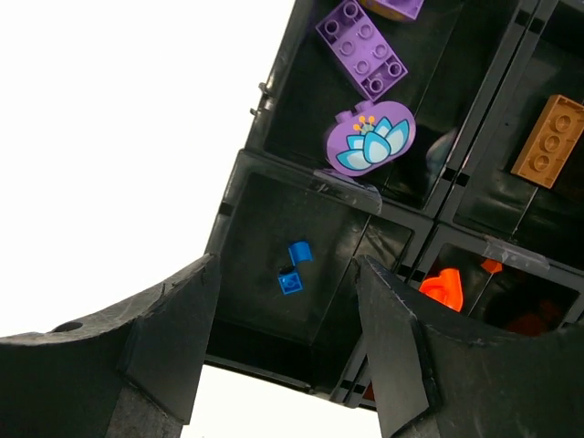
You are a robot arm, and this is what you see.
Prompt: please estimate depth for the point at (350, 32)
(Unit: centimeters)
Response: 23.8 centimeters

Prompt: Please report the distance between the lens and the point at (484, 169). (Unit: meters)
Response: 0.287 meters

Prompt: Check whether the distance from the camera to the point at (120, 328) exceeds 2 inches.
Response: Yes

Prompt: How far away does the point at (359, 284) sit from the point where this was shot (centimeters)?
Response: 13.4 centimeters

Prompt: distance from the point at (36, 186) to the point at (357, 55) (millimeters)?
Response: 257 millimeters

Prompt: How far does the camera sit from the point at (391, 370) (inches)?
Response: 3.5 inches

